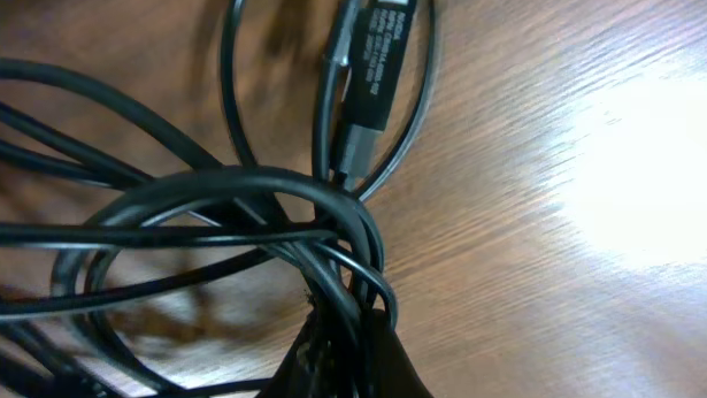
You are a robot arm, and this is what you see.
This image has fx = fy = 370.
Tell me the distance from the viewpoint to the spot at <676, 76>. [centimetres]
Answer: That's 10.3cm.
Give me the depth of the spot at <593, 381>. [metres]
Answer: It's roughly 0.147m from the lens.
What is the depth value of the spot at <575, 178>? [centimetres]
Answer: I'd estimate 11.4cm.
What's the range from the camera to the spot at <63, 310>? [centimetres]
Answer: The camera is 9.4cm from the spot at <63, 310>.
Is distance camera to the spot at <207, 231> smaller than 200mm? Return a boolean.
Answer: true
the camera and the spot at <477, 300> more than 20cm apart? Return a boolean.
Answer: false
